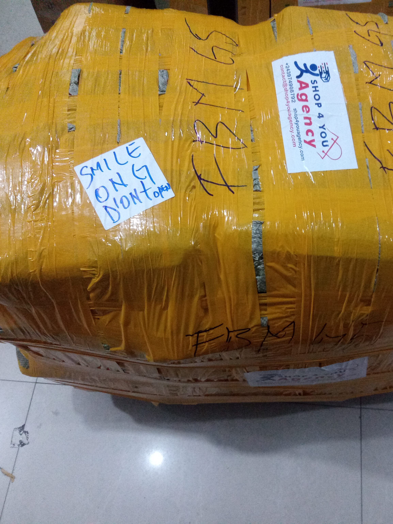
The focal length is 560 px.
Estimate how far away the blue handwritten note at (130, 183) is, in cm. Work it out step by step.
Opposite edges: (89, 199), (157, 164)
Real size ≈ 10.6 cm
Size in pixels = sqrt((157 - 89)^2 + (199 - 164)^2) = 76 px
Distance = focal length * real size / size in pixels = 560 * 10.6 / 76 = 78.1 cm
